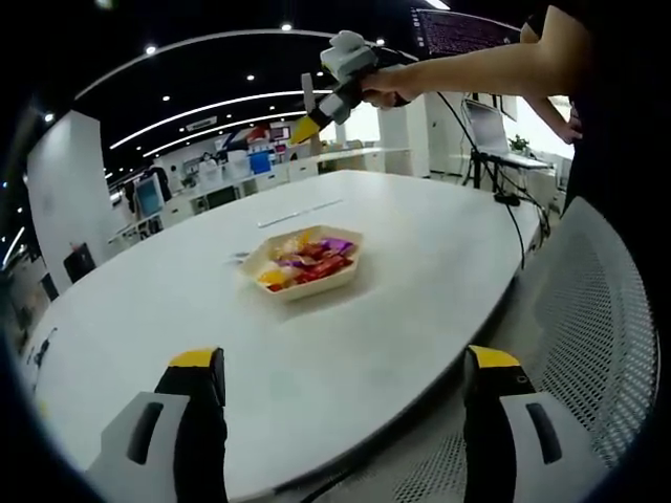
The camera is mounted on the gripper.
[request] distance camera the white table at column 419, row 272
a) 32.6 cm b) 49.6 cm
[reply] a
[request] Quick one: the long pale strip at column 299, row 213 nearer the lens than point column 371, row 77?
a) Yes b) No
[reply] b
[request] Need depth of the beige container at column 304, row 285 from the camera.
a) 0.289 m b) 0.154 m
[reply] a
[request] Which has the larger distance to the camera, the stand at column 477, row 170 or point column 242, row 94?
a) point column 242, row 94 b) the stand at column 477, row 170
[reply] a
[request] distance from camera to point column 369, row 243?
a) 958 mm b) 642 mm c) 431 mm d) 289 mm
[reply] c
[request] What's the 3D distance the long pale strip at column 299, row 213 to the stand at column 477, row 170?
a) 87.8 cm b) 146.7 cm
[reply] a
